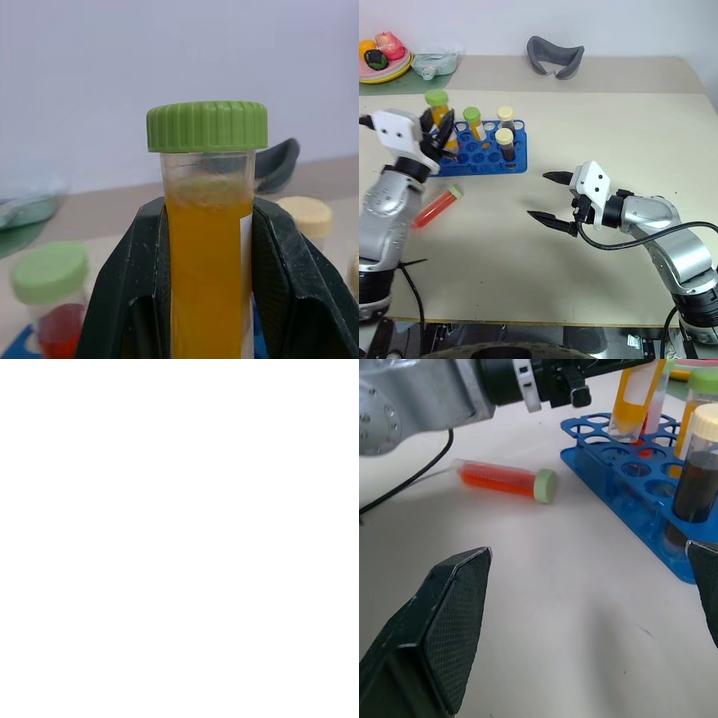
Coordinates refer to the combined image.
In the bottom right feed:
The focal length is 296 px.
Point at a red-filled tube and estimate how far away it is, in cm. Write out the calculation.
Position in the image: (505, 479)
Edge pixels: (460, 478), (556, 487)
Apparent span = sqrt((556 - 460)**2 + (487 - 478)**2) = 96 px
Physical span ~ 10.2 cm
Distance from the camera = focal length * physical span / apparent span = 296 * 10.2 / 96 = 31.4 cm
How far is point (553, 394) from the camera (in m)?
0.202
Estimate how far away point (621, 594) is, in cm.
20.9
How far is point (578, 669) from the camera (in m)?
0.168
